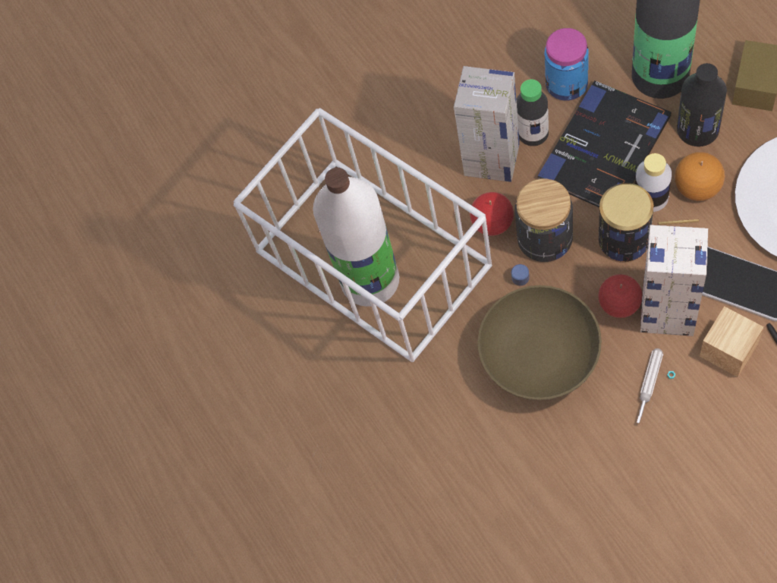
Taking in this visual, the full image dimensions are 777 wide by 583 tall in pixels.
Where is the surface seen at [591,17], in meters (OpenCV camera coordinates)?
(0.321, -0.433, 2.143)

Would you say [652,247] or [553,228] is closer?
[652,247]

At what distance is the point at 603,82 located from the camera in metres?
2.092

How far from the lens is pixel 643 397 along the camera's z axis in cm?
186.3

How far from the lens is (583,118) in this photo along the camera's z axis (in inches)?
80.98

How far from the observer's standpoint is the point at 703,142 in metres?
2.014

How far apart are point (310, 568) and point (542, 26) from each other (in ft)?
3.028

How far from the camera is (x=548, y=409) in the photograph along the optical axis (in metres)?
1.887

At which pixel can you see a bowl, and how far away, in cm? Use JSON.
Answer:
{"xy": [539, 342], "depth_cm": 192.5}

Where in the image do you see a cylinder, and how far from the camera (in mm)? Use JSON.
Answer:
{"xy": [520, 275], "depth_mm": 1952}

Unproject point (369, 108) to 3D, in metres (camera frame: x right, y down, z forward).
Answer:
(-0.030, -0.286, 2.125)

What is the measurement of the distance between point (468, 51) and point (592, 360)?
566 millimetres

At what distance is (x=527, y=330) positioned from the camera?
1.935m

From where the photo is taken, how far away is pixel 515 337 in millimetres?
1933

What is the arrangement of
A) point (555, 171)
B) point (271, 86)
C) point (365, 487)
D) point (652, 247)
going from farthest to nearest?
point (271, 86) > point (555, 171) > point (365, 487) > point (652, 247)

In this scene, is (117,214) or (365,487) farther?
(117,214)

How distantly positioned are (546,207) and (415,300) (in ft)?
0.781

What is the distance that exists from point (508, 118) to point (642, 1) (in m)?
0.245

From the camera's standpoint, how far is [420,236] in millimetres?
2023
